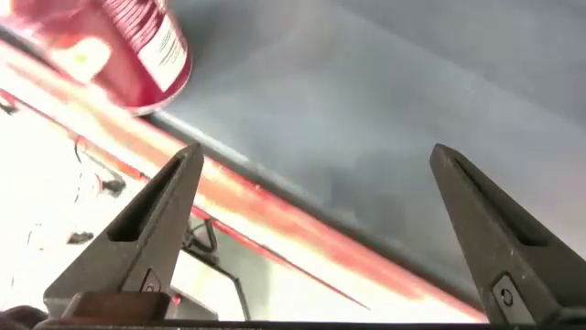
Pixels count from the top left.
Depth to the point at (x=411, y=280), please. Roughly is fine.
Close to 17 centimeters.
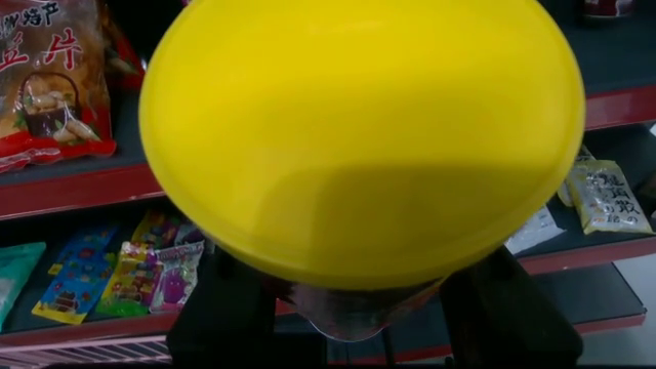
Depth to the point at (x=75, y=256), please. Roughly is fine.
Close to 80 centimeters.
